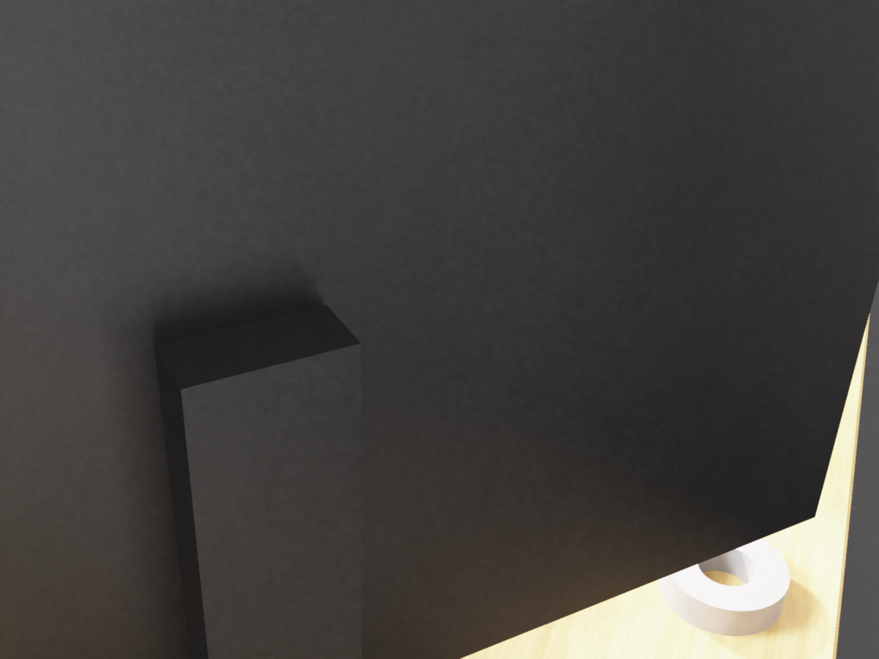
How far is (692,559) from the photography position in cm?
53.7

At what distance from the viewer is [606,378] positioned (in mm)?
447

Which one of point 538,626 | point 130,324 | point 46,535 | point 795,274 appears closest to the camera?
point 130,324

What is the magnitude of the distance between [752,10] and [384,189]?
14.4 cm

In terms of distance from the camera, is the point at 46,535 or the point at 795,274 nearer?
the point at 46,535

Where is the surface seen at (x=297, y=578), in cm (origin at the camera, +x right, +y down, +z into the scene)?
(-4.6, 8.2, 37.9)

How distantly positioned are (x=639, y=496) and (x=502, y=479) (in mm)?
79

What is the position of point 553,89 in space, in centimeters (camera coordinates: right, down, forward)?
(3.6, -7.6, 36.7)

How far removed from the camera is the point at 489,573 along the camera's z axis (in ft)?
1.541

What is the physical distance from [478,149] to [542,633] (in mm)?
343

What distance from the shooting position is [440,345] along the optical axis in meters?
0.396

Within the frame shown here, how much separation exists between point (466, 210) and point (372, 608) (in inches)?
6.54

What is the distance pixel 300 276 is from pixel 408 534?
0.415ft

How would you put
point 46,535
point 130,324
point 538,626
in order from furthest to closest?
1. point 538,626
2. point 46,535
3. point 130,324

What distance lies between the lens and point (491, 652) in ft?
2.006

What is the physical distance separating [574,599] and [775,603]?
0.171 meters

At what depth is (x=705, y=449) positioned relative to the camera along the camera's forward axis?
500 millimetres

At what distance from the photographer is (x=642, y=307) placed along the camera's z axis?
1.434 feet

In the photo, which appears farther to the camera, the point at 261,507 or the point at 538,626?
the point at 538,626

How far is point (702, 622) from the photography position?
627 mm

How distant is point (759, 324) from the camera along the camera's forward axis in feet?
1.564

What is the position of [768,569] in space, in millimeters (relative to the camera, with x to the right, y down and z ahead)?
(183, 133, 644)
